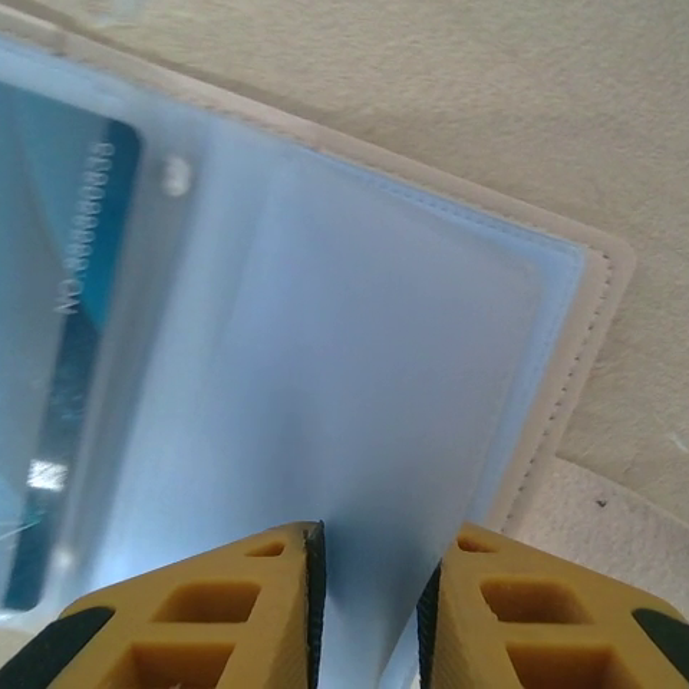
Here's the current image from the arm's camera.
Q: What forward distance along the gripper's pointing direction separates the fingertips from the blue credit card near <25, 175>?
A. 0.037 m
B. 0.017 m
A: B.
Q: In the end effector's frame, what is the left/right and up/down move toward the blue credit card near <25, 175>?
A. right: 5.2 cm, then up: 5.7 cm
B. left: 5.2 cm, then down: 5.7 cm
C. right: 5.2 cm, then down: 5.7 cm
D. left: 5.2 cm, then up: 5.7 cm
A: D.
